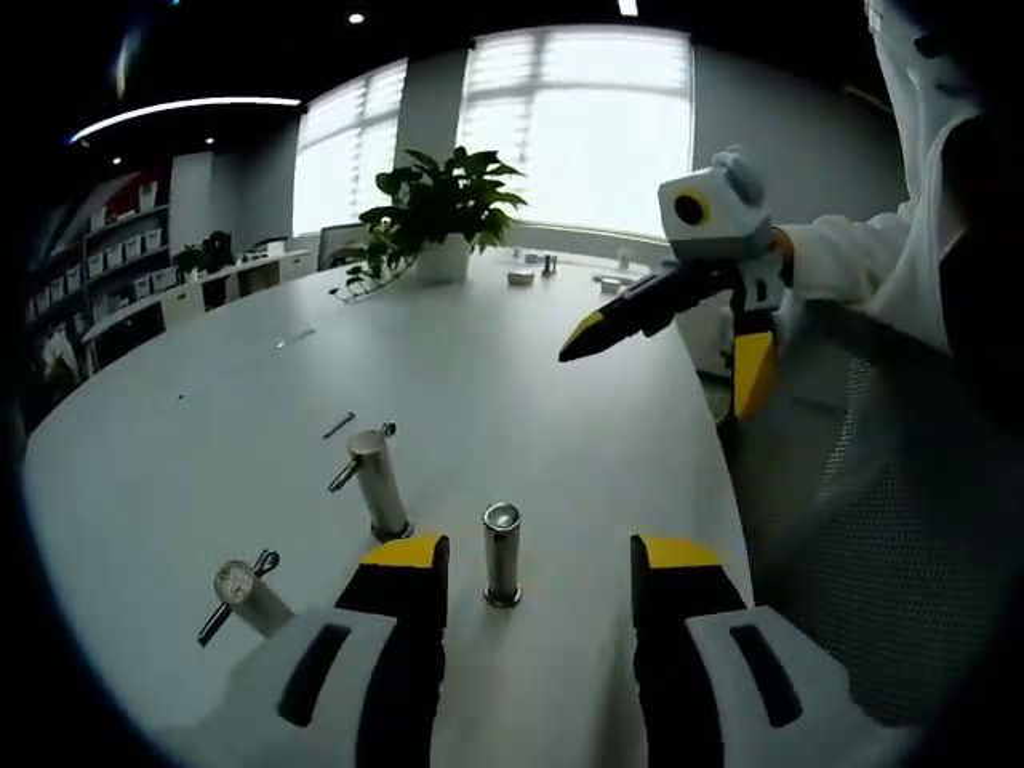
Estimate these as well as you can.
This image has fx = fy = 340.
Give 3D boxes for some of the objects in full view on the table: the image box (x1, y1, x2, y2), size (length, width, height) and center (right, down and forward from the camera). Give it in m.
metal cylindrical pin: [483, 502, 522, 608]; [0.013, 0.013, 0.064]; [-0.006, 0.077, 0.128] m

